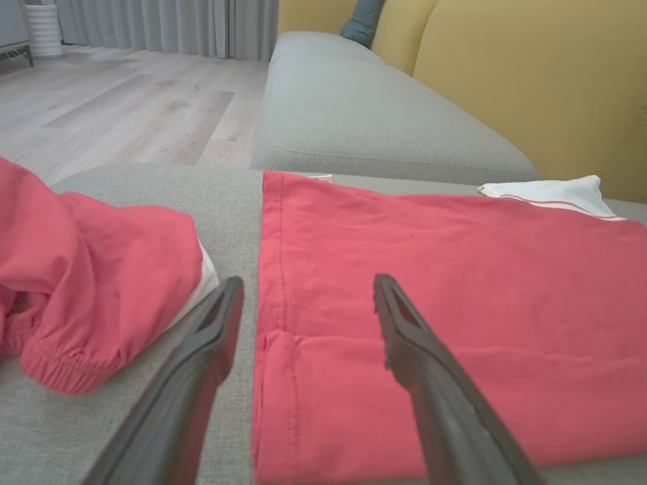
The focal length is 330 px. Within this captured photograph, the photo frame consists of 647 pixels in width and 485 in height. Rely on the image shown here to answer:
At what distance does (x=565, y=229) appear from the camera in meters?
0.335

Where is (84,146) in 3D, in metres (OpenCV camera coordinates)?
(-0.940, -0.380, 1.245)

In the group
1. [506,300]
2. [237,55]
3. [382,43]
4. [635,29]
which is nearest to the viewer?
[506,300]

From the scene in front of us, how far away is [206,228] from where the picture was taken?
11.05 inches

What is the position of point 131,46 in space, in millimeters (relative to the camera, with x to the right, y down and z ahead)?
(-1864, -1906, 3114)

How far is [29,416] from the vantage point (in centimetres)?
14.4

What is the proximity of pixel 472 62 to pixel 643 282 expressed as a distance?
948 millimetres

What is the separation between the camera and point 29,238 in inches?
6.44

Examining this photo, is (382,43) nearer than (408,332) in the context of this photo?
No

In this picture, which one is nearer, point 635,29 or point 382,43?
point 635,29

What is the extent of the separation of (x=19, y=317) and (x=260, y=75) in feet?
9.616

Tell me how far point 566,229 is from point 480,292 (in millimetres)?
167

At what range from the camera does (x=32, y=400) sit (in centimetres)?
15.0

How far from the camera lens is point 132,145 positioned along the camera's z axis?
1305mm

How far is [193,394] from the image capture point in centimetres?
6.4

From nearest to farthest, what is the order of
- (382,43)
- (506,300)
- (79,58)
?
(506,300)
(382,43)
(79,58)

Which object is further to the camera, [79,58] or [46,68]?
[79,58]

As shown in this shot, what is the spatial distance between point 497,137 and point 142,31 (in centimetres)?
359.8

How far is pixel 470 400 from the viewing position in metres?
0.063

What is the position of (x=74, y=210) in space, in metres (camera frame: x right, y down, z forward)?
(-0.157, -0.020, 0.198)

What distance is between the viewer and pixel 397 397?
6.68 inches

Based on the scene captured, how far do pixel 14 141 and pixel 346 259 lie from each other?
63.53 inches

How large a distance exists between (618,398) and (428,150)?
0.504 meters
